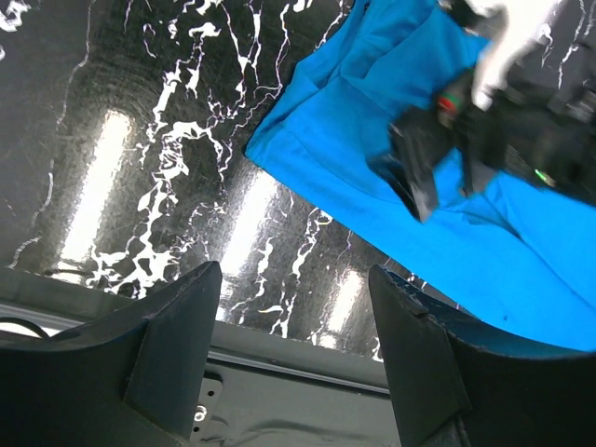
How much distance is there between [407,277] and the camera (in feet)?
1.27

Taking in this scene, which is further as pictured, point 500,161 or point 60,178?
point 60,178

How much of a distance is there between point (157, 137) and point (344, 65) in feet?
0.54

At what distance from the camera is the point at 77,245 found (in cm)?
28.9

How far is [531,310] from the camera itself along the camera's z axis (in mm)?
449

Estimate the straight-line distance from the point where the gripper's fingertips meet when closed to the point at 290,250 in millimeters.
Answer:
193

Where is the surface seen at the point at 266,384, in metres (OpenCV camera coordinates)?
(-0.033, 0.160, 0.367)

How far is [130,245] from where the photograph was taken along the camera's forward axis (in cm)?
30.1

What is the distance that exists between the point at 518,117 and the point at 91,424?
0.787 feet

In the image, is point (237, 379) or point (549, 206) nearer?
point (237, 379)

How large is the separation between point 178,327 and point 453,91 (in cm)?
19.9

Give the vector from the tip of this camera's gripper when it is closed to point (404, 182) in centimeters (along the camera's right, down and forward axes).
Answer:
(8.5, -5.4, 13.7)

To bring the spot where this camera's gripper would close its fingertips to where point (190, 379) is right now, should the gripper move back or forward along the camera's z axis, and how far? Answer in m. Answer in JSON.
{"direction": "back", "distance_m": 0.038}

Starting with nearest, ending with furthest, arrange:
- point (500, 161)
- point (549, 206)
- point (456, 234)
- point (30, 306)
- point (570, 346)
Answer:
1. point (500, 161)
2. point (30, 306)
3. point (456, 234)
4. point (549, 206)
5. point (570, 346)

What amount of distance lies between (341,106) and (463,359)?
0.28 meters

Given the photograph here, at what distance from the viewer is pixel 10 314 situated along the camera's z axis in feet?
0.94

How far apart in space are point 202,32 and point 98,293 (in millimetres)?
229

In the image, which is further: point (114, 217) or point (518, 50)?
point (114, 217)

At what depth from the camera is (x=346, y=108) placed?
1.031 feet

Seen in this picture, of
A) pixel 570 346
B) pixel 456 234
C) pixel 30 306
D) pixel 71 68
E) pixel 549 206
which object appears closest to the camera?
pixel 71 68

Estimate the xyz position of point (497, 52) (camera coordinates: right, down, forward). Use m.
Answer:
(0.113, -0.099, 0.204)

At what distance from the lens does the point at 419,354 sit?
0.09 meters

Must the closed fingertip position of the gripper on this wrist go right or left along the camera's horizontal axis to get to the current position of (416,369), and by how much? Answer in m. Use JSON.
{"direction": "right", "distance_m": 0.033}

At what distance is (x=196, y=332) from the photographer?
0.381ft

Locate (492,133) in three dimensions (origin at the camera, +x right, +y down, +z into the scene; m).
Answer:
(0.118, -0.057, 0.220)

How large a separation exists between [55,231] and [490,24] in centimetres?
32.5

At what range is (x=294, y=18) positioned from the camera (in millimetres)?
297
